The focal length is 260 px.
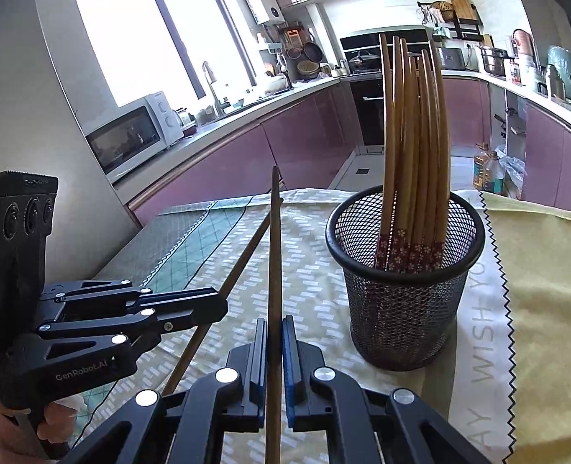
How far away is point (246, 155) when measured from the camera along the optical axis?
1009 millimetres

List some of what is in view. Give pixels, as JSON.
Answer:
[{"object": "stick", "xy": [245, 257]}]

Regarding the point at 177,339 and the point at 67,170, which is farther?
the point at 67,170

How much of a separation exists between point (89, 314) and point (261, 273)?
0.584 feet

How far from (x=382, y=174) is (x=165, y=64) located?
1.741 metres

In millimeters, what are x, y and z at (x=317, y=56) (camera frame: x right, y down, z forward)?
(349, -1835, 2202)

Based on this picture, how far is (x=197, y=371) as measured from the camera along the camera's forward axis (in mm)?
188

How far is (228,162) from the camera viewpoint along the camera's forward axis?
0.922 m

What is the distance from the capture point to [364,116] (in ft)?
6.690

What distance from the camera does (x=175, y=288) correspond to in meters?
0.294

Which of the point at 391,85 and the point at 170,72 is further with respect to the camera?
the point at 170,72

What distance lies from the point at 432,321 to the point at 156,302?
0.505 ft

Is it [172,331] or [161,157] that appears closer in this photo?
[172,331]

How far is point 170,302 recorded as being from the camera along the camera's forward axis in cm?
12.7

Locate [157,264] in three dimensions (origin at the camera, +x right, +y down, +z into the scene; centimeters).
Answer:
(-19.6, 4.6, 35.7)

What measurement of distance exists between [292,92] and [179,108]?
686 millimetres

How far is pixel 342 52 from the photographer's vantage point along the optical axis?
6.867ft

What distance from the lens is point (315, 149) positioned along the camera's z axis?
1.568 meters
